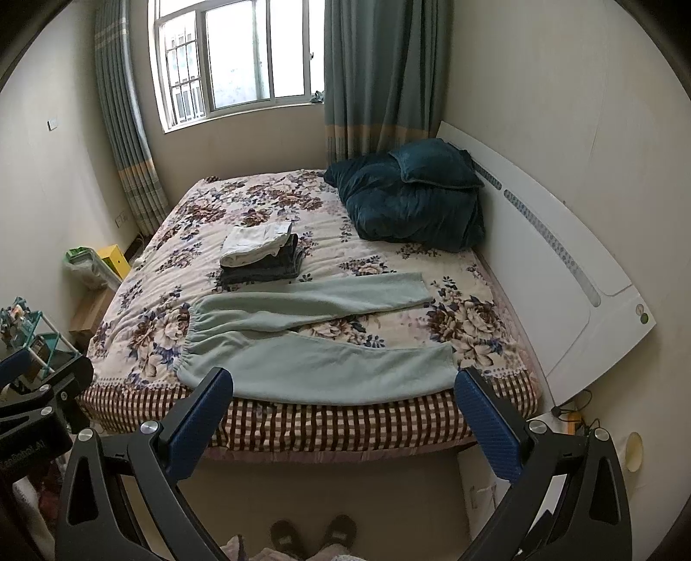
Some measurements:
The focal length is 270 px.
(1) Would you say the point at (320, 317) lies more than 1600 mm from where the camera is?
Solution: no
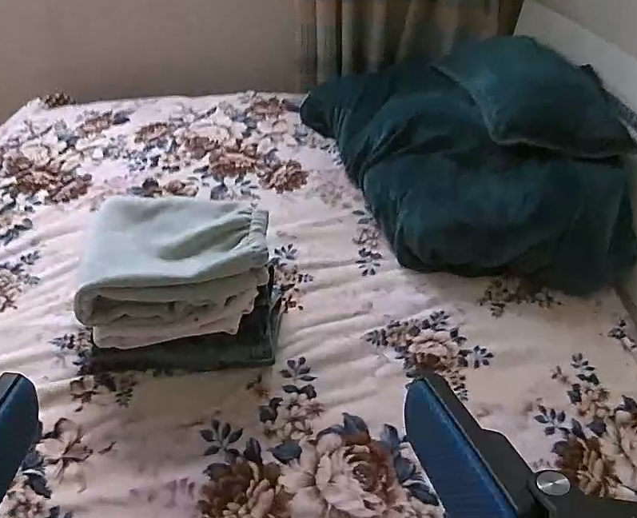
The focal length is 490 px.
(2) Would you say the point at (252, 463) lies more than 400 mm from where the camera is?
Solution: yes
